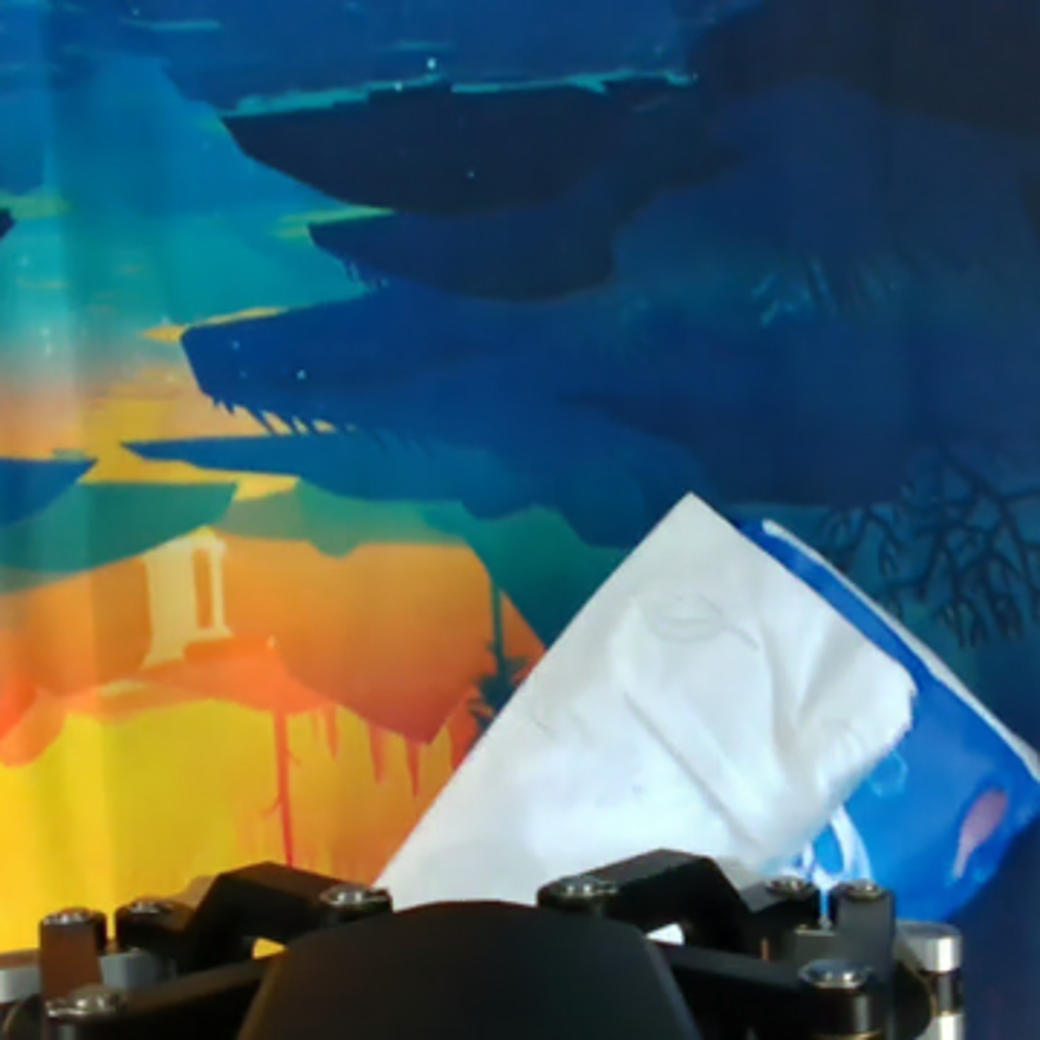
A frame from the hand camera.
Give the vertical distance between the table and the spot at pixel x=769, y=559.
3.9cm
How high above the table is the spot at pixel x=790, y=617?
4.4cm
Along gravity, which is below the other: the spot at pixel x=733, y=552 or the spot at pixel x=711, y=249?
the spot at pixel x=711, y=249
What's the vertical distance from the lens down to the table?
33.3cm
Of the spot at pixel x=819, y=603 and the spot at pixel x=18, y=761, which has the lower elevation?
the spot at pixel x=18, y=761
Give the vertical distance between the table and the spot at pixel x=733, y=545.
3.6cm
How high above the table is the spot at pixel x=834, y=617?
4.5cm
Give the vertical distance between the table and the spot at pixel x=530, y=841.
4.2cm
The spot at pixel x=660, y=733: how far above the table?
4.1cm
